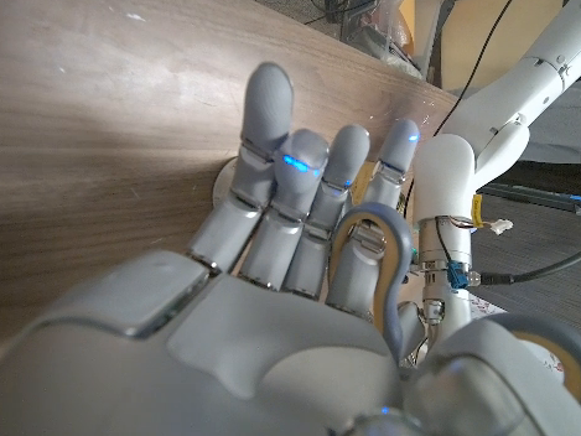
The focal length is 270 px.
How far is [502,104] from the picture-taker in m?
0.330

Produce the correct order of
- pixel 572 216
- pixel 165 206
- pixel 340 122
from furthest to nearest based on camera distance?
pixel 572 216
pixel 340 122
pixel 165 206

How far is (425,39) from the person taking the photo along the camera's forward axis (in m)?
1.648

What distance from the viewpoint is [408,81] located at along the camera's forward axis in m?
0.423

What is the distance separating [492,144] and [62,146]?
416 mm

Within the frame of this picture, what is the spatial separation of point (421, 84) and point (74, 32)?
45.6cm

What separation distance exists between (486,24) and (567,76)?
2.016 meters

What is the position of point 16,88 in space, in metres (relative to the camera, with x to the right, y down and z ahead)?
(-0.141, -0.062, 0.166)

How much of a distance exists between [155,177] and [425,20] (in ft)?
6.565

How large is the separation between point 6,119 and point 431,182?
13.86 inches

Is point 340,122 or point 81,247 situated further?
point 340,122

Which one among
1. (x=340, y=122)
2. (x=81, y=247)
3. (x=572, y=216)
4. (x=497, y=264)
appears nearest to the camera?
(x=81, y=247)

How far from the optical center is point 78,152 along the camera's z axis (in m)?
0.187

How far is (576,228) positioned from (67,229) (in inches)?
86.90

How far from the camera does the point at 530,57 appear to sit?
33.3 cm

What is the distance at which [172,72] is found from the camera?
0.210 meters

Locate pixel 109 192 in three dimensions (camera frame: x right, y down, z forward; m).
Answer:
(-0.119, -0.015, 0.202)

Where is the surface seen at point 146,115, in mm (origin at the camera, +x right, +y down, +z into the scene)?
(-97, -64, 206)

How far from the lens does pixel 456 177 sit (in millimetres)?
304

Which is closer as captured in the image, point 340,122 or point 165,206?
point 165,206

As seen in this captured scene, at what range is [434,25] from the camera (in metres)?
1.614

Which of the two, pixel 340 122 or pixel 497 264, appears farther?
pixel 497 264

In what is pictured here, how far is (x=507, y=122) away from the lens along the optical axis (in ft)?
1.059
